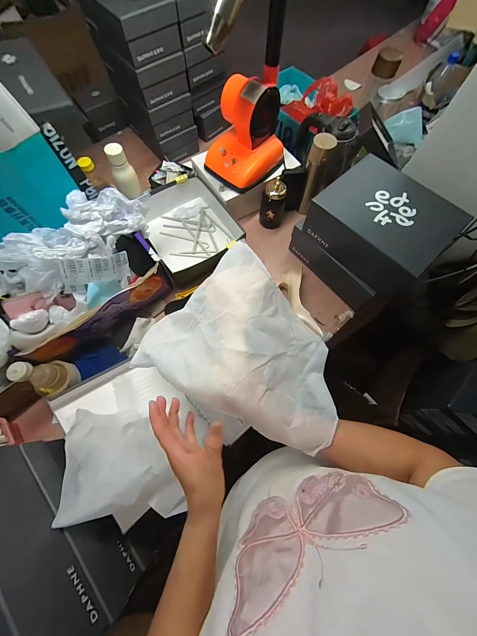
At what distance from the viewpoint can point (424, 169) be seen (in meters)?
0.641

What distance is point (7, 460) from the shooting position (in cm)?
38.0

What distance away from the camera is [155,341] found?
0.390 meters

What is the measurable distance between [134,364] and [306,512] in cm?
30.0

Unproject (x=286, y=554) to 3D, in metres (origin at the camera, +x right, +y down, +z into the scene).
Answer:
(0.046, 0.228, 0.234)

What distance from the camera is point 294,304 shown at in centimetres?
67.4

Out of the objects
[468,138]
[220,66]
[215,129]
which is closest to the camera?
[468,138]

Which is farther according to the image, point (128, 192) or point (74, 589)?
point (128, 192)

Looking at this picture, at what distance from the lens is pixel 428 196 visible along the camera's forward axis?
0.575 meters

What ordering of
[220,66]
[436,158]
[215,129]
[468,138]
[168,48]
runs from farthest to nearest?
[215,129]
[220,66]
[168,48]
[436,158]
[468,138]

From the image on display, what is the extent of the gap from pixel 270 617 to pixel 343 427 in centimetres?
23.1

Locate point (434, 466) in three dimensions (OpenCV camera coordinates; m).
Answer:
(0.266, 0.202, 0.328)

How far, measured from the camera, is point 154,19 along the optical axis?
626 mm

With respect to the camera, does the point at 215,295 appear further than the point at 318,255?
No

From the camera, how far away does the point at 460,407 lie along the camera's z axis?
2.541 ft

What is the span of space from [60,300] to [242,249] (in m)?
0.507

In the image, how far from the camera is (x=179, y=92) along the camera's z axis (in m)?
0.789

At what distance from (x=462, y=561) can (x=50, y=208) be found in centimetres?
92.7

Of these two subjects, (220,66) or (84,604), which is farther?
(220,66)

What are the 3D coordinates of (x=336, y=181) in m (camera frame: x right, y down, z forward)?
(0.256, -0.356, 0.630)

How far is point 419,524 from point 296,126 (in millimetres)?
1020

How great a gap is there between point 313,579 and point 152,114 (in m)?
1.114

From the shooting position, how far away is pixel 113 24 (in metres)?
0.617
